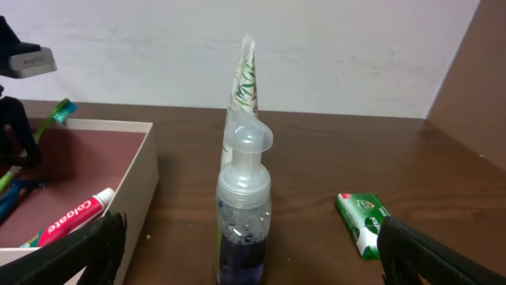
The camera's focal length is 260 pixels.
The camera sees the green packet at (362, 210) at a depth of 31.7 centimeters.
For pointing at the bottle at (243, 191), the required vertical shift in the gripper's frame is down.
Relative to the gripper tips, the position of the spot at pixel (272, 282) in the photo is lower.
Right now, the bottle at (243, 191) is 8.9 centimeters from the gripper tips.
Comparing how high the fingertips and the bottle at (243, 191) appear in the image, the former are lower.
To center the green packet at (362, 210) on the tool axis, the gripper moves 13.8 centimeters to the right and 13.8 centimeters down.
